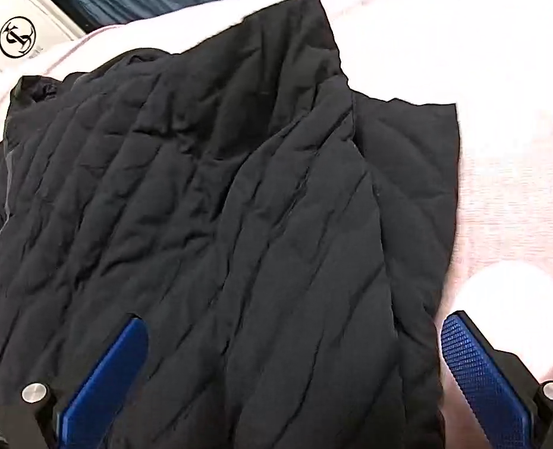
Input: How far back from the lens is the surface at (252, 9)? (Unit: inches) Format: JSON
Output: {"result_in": 11.7}
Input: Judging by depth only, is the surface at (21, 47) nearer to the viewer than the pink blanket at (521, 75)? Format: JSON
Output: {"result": false}
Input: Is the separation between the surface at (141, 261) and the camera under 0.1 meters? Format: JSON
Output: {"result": false}
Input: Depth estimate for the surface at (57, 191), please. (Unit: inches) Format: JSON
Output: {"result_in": 7.2}
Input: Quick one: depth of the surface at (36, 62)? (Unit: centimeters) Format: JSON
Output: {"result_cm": 45.4}
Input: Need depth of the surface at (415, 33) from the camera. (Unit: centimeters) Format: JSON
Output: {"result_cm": 22.3}
